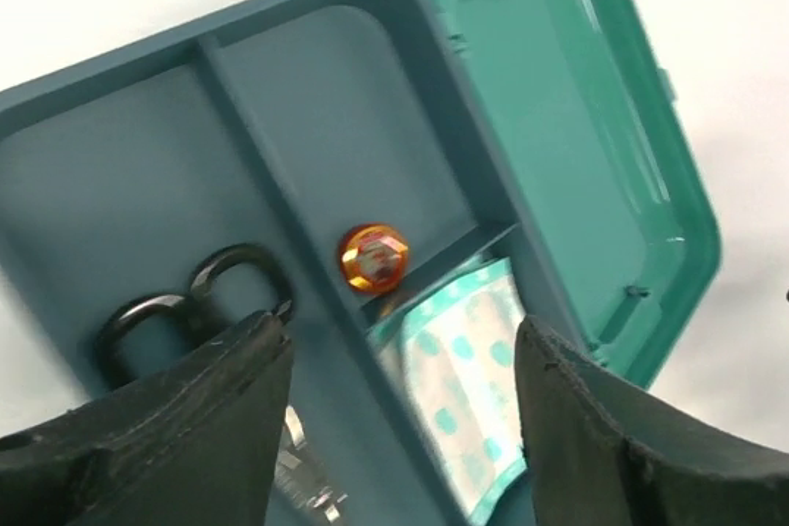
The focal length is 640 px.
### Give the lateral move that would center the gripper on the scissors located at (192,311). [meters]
Left by 0.067 m

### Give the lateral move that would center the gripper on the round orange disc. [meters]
Left by 0.013 m

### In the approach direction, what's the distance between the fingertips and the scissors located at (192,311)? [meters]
0.030 m

